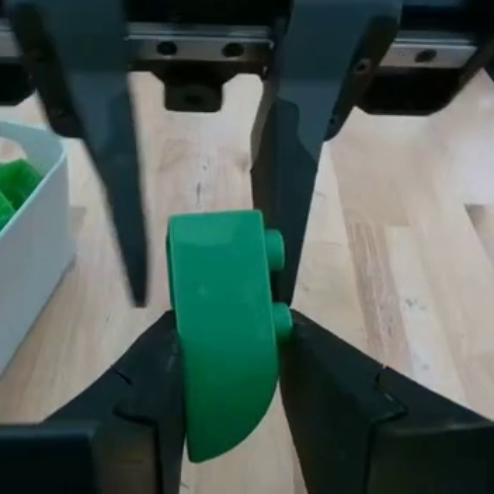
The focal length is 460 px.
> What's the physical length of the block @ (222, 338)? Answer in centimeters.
4.6
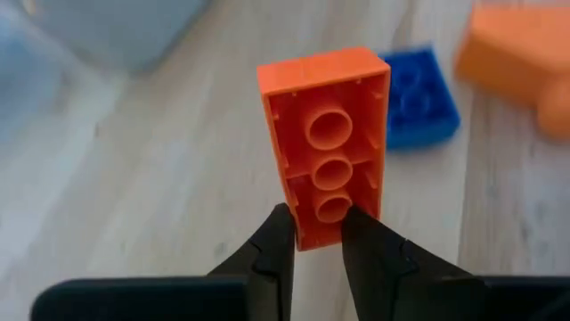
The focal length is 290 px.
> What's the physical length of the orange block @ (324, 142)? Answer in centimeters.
5.0
